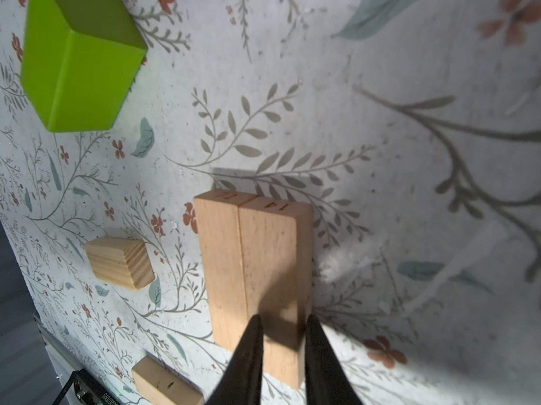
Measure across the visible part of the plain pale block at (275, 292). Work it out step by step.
Actual size ≈ 2.7 cm
Edges: (246, 292), (310, 293)
Size in pixels = √((310 - 246)² + (293 - 292)²) = 64 px
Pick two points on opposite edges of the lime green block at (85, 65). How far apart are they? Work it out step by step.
Actual size ≈ 5.4 cm
Edges: (22, 65), (139, 65)
Size in pixels = 139 - 22 = 117 px
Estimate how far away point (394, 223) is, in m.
0.074
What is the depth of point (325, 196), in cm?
8.3
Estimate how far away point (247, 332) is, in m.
0.083
